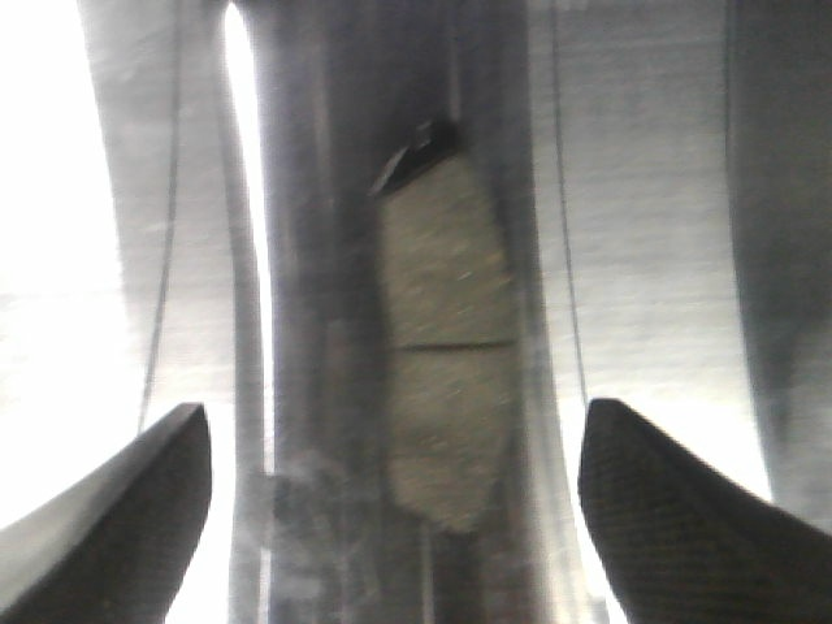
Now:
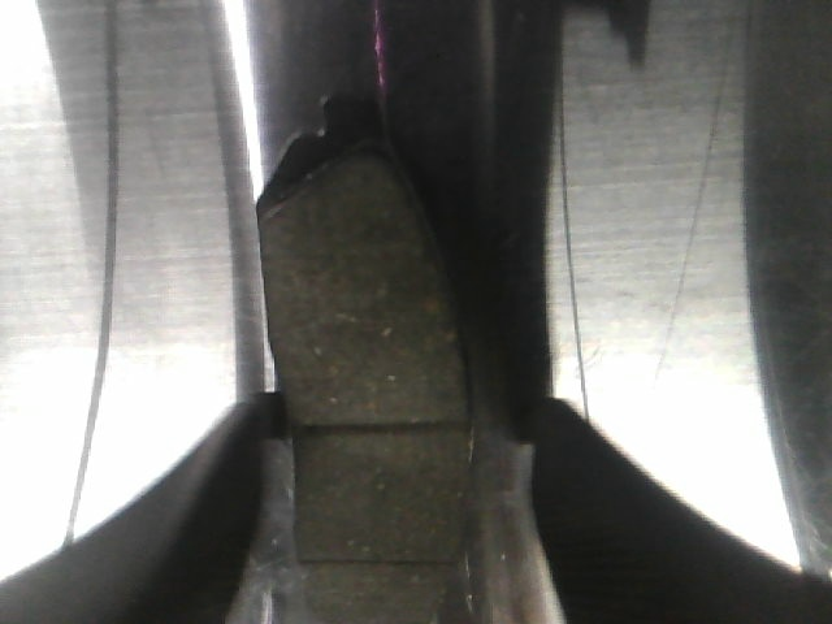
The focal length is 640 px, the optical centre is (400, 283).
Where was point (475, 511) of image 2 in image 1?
[517, 433]
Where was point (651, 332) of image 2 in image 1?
[643, 289]
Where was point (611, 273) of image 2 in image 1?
[613, 246]
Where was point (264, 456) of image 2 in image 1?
on the gripper
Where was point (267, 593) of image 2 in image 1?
[359, 498]
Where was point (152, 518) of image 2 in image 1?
on the gripper
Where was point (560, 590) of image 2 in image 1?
on the gripper
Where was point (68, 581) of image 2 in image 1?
on the gripper
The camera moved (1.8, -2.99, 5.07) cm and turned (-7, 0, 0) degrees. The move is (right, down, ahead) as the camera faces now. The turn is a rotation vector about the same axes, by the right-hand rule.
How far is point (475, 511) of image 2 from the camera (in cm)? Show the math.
Match in image 1: (517, 433)
Lens distortion: small
Corrected for the turn = (517, 433) rotated by (7, 0, 0) degrees = (515, 352)
Disparity in y = 352 − 511 = -159 px
Pixels from centre = 352 − 283 = 69 px
Depth = (focal length × move down − pixels from centre × move ahead) ÷ disparity = (640 × (-2.99) − 69 × 5.07) ÷ (-159) = (-1913.6 − 349.83) ÷ (-159) = -2263.43 ÷ (-159) = 14.2 cm
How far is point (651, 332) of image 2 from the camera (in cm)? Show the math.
Match in image 1: (643, 289)
Lens distortion: small
Corrected for the turn = (643, 289) rotated by (7, 0, 0) degrees = (645, 211)
Disparity in y = 211 − 332 = -121 px
Pixels from centre = 211 − 283 = -72 px
Depth = (focal length × move down − pixels from centre × move ahead) ÷ disparity = (640 × (-2.99) − (-72) × 5.07) ÷ (-121) = (-1913.6 − (-365.04)) ÷ (-121) = -1548.56 ÷ (-121) = 12.8 cm
